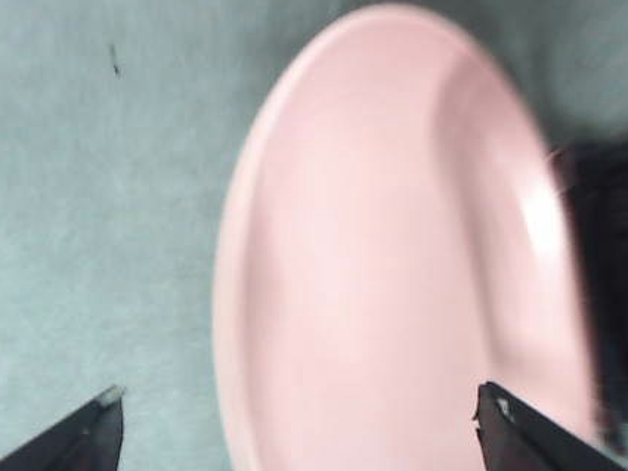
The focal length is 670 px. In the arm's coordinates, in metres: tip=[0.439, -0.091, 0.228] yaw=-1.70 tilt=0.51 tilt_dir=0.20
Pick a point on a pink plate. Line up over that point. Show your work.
Pink plate: pixel (395, 303)
Spot straight below the gripper: (364, 367)
Error right in the picture ≈ 0.010 m
Error up in the picture ≈ 0.023 m
Picture right, in the arm's axes = (cos(yaw), sin(yaw)) = (cos(-1.70), sin(-1.70)) = (-0.129, -0.992)
Picture up, in the arm's axes = (-sin(yaw), cos(yaw)) = (0.992, -0.129)
Move = error right × picture right + error up × picture up = 0.010 × (-0.129, -0.992) + 0.023 × (0.992, -0.129) = (0.022, -0.013) m
Goal = tip + move = (0.439, -0.091) + (0.022, -0.013) = (0.461, -0.104) m
Length of the move = √(0.022² + (-0.013)²) = 0.026 m
Lined up to begin with (within 0.02 m)? 0.026 ≥ 0.02, so no
